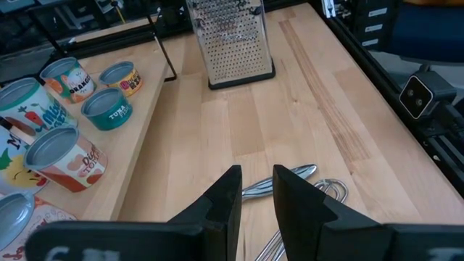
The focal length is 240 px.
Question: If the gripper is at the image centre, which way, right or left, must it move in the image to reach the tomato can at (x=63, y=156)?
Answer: Left

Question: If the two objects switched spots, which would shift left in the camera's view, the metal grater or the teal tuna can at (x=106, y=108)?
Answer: The metal grater

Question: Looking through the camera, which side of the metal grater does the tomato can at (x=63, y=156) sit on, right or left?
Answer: Left

